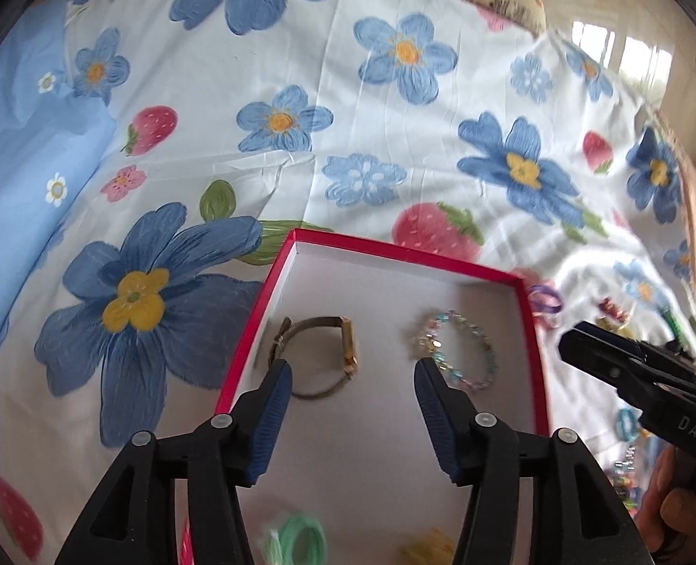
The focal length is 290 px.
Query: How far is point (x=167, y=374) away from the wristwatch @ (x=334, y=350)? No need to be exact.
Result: 5 inches
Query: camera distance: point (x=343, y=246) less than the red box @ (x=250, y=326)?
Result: No
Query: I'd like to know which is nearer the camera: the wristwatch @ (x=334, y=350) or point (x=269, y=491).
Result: Point (x=269, y=491)
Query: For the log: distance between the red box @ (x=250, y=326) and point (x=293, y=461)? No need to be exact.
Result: 4 inches
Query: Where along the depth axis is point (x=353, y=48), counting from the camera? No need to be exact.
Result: 13 inches
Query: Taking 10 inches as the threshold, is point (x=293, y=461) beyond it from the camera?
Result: No
